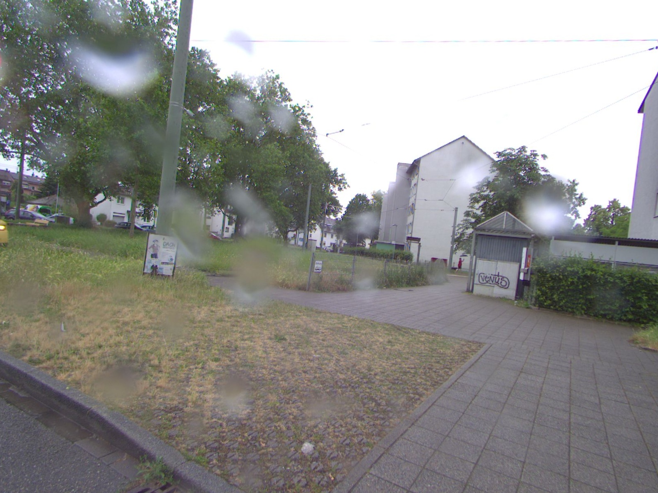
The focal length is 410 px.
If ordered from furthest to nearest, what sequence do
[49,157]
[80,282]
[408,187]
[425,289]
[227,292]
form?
[408,187] > [49,157] > [425,289] > [227,292] > [80,282]

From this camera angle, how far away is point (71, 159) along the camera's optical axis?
27.0 metres

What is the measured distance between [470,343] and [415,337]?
0.97 meters

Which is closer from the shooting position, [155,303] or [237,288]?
[155,303]

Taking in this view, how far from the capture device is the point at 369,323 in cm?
787

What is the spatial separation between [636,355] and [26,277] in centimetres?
1079

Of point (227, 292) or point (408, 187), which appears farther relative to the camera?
point (408, 187)

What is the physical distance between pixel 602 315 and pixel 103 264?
13.2m

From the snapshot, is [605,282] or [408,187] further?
[408,187]

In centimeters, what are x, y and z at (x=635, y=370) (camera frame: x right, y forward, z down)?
(476, 615, 186)

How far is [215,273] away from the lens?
14403 mm

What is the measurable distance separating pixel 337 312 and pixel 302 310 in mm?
743

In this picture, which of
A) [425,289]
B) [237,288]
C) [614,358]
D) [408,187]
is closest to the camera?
[614,358]

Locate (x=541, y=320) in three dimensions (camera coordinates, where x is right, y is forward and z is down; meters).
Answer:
(5.51, 10.34, 1.84)

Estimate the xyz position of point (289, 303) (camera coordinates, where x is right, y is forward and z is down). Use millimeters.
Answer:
(-891, 9087, 1228)

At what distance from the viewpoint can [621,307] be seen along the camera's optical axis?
11.2 m

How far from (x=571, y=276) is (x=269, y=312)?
30.3ft

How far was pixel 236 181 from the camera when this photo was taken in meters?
43.1

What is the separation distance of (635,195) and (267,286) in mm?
23124

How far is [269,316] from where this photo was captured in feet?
24.6

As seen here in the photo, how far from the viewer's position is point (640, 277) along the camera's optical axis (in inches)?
434

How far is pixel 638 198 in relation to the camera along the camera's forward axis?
23.0 meters

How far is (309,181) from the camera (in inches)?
1672
